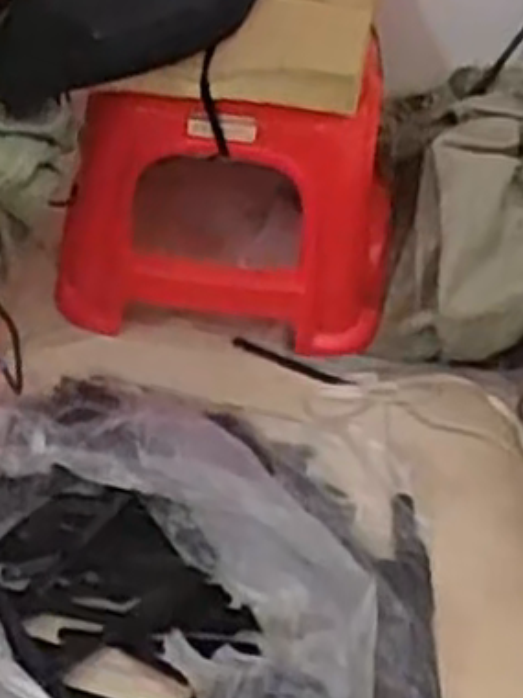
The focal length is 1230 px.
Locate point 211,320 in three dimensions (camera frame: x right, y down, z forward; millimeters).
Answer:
(-48, -28, 1193)

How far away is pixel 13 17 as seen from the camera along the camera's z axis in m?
1.09

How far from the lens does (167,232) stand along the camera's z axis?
1.44 m

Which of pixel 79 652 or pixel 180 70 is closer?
pixel 79 652

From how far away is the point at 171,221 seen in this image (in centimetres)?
142.6

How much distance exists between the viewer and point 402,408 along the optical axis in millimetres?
1153

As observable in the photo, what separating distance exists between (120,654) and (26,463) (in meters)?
0.15

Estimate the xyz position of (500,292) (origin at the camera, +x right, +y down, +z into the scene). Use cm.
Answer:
(21.9, -5.4, 117.3)

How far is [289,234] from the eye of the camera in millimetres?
1442

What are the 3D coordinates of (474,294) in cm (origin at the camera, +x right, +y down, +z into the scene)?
(19.6, -5.2, 117.2)

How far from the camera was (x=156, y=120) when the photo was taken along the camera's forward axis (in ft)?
3.48

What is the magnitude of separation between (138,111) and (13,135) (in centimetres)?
12.2

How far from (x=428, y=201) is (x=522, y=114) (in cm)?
16.0

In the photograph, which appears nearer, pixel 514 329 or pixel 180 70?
pixel 180 70

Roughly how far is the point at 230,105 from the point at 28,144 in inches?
7.16

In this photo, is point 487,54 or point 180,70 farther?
point 487,54

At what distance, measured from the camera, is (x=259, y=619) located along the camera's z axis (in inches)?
37.87

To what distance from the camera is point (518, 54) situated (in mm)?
1410

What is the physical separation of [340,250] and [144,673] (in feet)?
1.43

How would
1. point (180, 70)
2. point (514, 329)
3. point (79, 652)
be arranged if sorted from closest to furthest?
point (79, 652) < point (180, 70) < point (514, 329)

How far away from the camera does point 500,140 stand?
125.6 centimetres

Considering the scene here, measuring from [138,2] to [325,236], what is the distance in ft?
0.91

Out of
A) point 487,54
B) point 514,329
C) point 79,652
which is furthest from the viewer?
point 487,54
